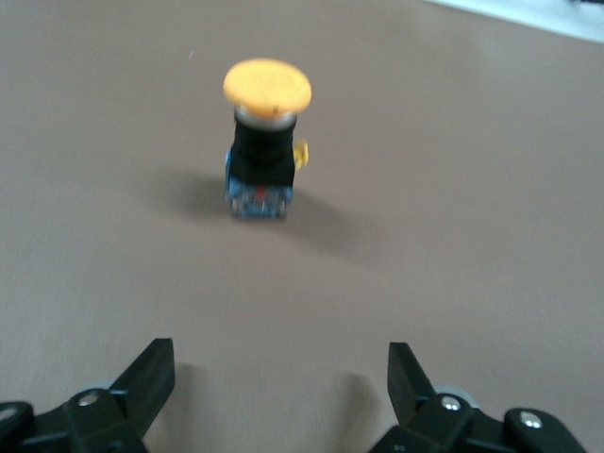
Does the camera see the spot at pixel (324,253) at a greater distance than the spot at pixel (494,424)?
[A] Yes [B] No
[A] Yes
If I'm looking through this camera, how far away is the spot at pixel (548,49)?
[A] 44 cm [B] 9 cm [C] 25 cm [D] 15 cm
[A] 44 cm
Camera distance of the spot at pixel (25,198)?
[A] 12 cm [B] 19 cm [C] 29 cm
[B] 19 cm
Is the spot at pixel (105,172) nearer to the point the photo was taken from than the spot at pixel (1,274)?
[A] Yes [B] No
[B] No
